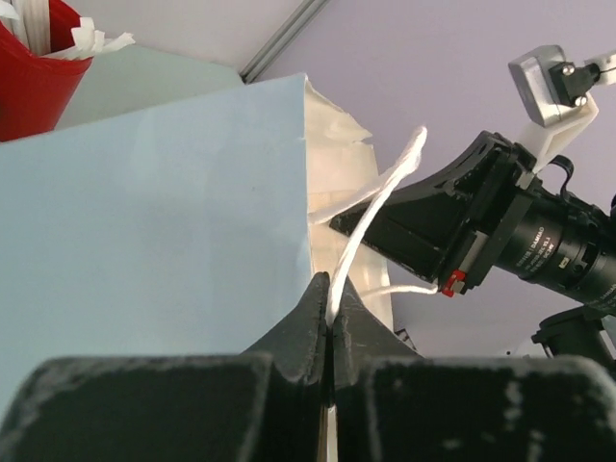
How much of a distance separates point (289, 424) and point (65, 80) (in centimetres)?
54.0

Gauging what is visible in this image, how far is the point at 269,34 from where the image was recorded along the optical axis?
956mm

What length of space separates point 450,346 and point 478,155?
0.727m

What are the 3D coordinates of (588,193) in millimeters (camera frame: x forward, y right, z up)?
(674, 481, 64)

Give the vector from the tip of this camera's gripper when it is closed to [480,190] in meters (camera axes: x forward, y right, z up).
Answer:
(0.095, 0.096, 0.043)

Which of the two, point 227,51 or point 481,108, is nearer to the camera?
point 481,108

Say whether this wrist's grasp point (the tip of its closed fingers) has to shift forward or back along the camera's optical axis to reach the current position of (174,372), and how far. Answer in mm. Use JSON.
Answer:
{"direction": "back", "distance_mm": 115}

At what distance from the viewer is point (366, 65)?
882mm

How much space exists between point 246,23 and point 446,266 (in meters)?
0.812

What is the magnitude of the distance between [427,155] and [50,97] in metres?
0.644

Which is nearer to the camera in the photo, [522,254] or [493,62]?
[522,254]

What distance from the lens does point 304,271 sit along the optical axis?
0.471ft

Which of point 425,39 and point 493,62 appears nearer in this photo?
point 493,62

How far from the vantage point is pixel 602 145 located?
65.4cm

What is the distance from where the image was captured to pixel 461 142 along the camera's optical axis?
2.615 feet

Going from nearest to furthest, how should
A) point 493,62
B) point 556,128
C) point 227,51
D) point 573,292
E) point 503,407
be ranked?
point 503,407, point 556,128, point 573,292, point 493,62, point 227,51

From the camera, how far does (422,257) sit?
0.274 m

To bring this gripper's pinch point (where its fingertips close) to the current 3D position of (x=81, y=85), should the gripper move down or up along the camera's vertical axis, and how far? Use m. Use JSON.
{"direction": "up", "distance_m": 0.240}

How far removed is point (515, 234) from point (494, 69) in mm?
624

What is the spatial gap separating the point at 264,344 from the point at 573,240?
23.2cm

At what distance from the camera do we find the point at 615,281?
238mm

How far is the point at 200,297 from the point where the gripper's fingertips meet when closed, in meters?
0.053

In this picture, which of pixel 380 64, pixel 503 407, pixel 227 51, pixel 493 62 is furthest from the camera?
pixel 227 51

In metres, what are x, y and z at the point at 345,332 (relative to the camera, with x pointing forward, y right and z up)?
(0.090, 0.008, -0.022)

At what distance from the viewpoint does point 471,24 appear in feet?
2.463

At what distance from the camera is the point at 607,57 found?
0.665 ft

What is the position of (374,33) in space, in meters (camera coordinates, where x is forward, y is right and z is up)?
(0.859, 0.141, 0.415)
